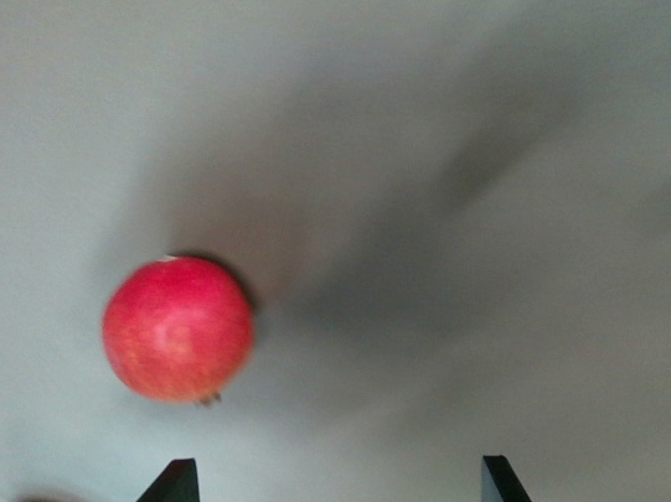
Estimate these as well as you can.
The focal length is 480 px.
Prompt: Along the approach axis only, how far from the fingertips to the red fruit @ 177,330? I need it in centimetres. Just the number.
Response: 8.0

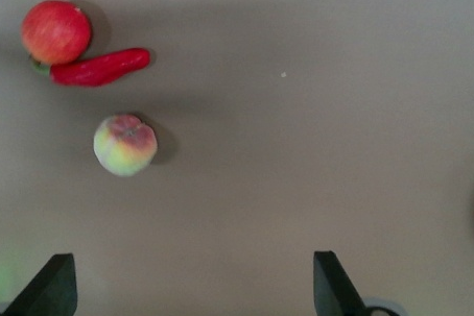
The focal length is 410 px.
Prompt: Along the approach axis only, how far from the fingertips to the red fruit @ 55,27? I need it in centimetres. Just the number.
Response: 33.6

